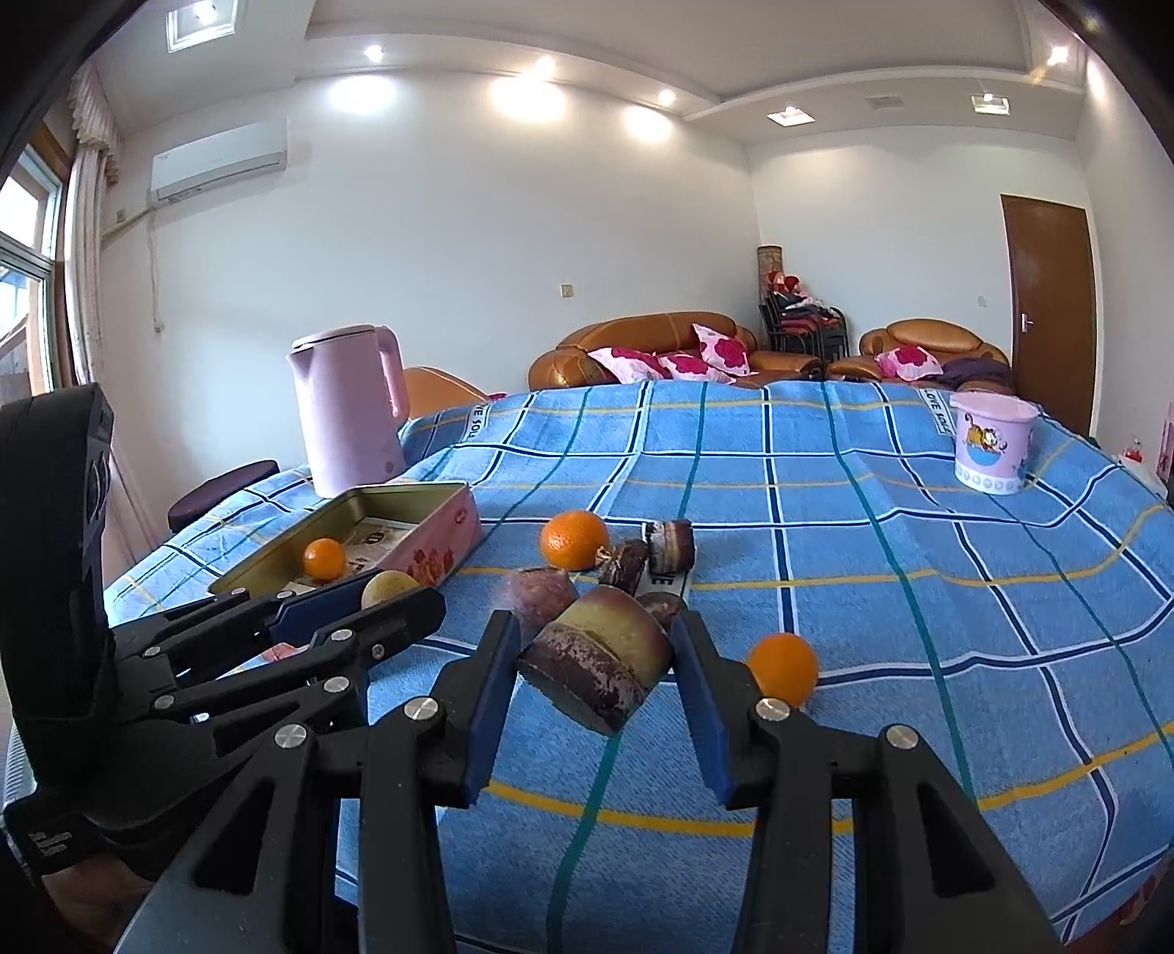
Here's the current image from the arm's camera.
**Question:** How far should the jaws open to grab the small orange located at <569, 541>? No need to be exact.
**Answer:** about 5 cm

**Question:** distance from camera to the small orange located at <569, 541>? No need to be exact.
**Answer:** about 30 cm

